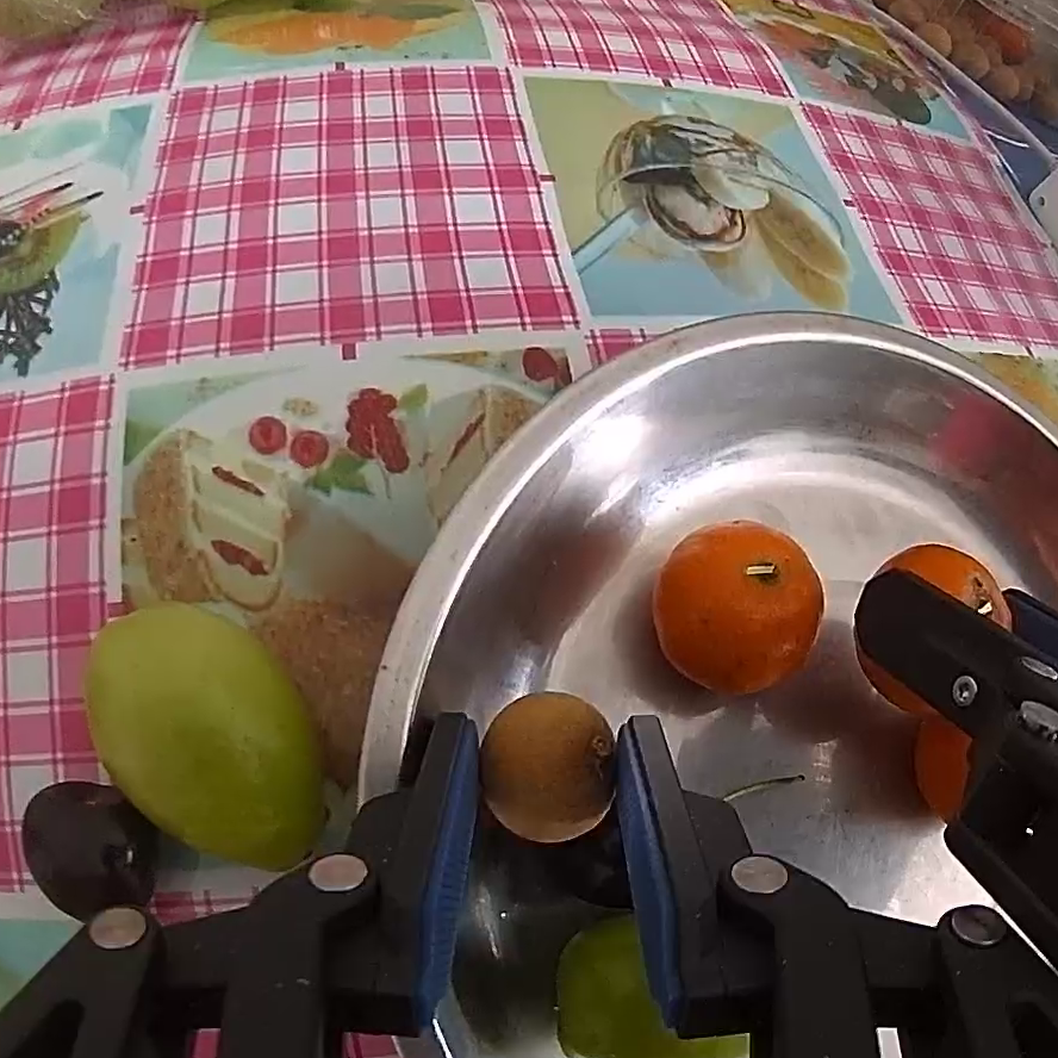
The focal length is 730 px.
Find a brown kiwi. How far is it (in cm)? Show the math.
Position in the image: (546, 767)
Edge pixels: (548, 692), (548, 844)
Apparent size = 844 − 692 = 152 px
Physical size ≈ 2.7 cm
Depth = focal length × physical size ÷ apparent size = 730 × 2.7 ÷ 152 = 13.0 cm
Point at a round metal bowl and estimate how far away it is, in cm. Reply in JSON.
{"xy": [526, 527], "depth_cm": 14.1}
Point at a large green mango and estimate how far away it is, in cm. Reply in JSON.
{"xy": [203, 735], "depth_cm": 10.9}
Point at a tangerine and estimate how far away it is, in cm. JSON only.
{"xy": [738, 609], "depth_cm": 13.9}
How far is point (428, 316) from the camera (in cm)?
18.3
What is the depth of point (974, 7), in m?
0.327
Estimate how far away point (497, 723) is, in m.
0.125
